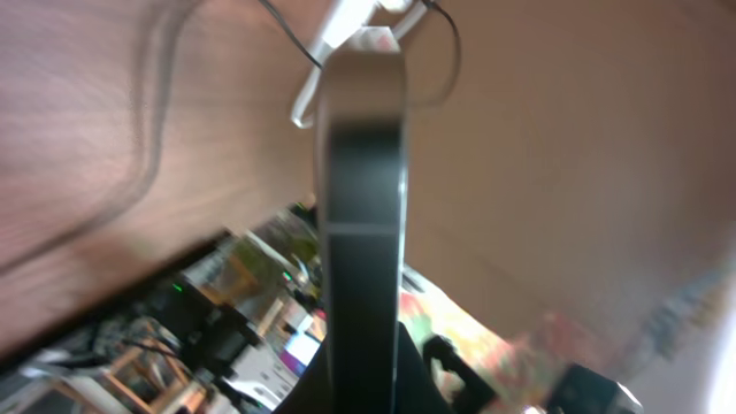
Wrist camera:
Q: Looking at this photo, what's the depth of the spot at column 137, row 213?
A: 14.5 in
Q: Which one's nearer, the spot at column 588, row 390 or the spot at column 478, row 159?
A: The spot at column 588, row 390
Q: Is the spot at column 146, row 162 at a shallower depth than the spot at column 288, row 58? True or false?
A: True
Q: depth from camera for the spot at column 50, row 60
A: 8.0 in
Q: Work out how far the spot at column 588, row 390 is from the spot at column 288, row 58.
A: 16.3 in
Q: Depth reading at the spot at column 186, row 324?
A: 19.3 in
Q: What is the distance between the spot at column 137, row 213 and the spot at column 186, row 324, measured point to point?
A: 7.5 in
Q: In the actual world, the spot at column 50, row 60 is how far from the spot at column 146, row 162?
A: 5.3 in
